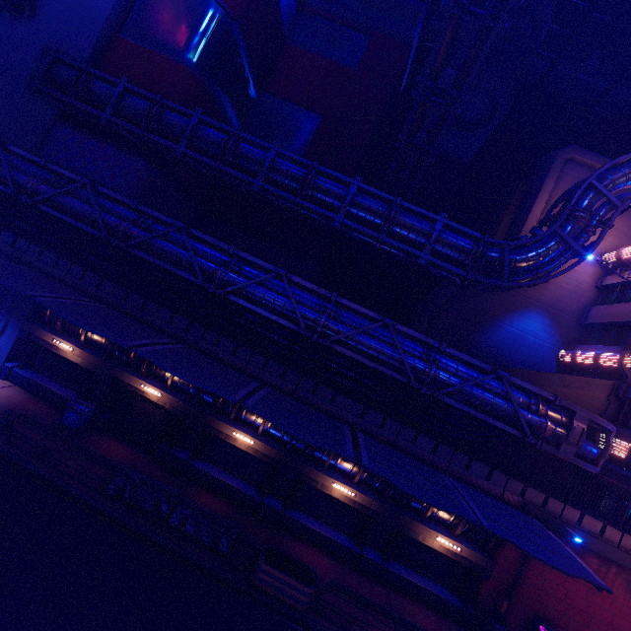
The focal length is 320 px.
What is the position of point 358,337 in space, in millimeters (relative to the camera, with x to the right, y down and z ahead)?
(1822, 943, 13406)

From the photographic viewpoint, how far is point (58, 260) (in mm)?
16016

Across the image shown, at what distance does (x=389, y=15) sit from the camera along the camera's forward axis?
2873cm

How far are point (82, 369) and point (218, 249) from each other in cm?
934

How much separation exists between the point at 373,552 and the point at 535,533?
680cm

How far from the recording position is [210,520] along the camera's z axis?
11.4 metres

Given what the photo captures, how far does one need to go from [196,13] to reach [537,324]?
32044 millimetres

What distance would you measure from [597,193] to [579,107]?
4397 centimetres

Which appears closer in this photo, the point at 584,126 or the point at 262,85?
the point at 262,85

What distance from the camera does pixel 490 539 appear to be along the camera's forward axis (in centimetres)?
1413

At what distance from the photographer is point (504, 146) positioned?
45969mm

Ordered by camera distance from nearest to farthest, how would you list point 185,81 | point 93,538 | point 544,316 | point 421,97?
point 93,538, point 421,97, point 185,81, point 544,316

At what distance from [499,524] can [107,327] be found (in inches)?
606

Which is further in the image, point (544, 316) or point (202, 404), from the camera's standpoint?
point (544, 316)

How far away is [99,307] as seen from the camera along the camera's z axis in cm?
1394

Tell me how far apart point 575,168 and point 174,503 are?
1301 inches

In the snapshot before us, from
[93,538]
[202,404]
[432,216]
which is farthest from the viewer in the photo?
[432,216]

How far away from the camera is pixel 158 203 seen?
851 inches

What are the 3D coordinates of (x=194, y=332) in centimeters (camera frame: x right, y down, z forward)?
(-585, 84, 1529)

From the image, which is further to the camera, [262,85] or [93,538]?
[262,85]

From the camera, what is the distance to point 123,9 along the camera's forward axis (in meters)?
21.1

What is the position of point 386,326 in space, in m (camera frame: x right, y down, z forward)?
(3.52, 0.56, 15.55)

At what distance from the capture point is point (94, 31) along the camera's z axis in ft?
66.1
